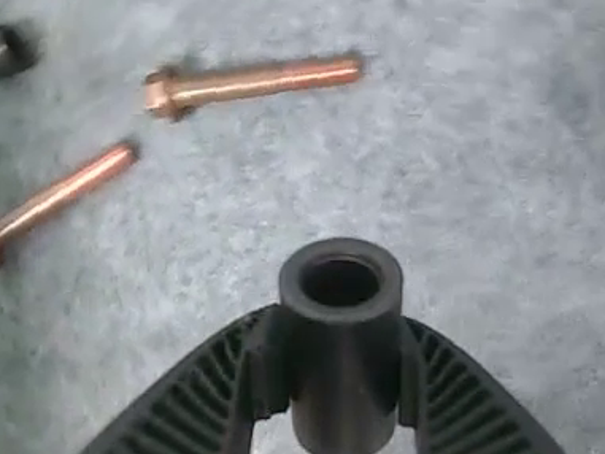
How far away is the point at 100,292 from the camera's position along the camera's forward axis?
0.281 m

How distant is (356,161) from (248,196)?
4.2 cm

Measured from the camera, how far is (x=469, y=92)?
0.807 ft

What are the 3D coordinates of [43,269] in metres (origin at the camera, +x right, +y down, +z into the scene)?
(-0.097, 0.016, 0.286)

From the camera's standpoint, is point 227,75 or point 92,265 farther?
point 92,265

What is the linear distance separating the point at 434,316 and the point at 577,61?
4.02 inches

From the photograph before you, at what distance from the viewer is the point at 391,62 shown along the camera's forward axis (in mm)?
252

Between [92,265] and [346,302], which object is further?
[92,265]

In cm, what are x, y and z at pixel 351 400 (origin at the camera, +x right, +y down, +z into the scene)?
(0.8, 2.9, 11.8)

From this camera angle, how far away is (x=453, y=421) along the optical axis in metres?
0.101

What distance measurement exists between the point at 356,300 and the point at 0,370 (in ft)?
0.698

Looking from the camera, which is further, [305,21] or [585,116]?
[305,21]

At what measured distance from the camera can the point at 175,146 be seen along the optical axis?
27.2cm

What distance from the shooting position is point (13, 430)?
0.958 feet

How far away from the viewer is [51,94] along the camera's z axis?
28.2cm

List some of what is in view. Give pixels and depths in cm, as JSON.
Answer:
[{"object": "held sleeve", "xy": [340, 359], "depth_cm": 11.2}]

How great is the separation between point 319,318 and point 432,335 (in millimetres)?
24

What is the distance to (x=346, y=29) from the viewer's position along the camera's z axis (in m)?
0.254
